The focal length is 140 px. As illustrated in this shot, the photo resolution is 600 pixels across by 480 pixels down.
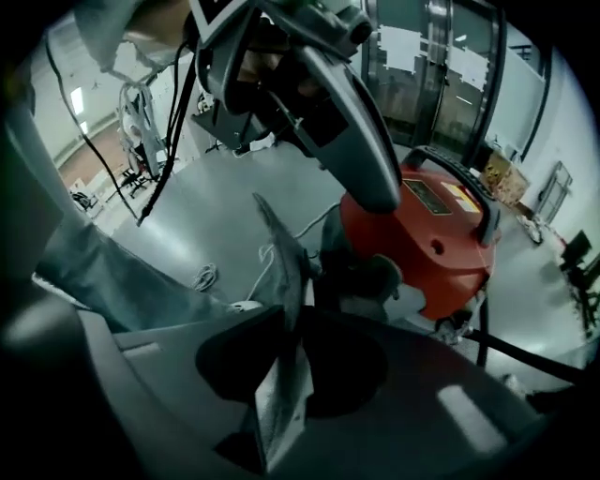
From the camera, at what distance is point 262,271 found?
1.730ft

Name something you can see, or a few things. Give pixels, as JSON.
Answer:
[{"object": "vacuum cleaner", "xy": [430, 245]}, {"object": "thin grey sheet", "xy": [282, 272]}]

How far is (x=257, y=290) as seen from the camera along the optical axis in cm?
47.7
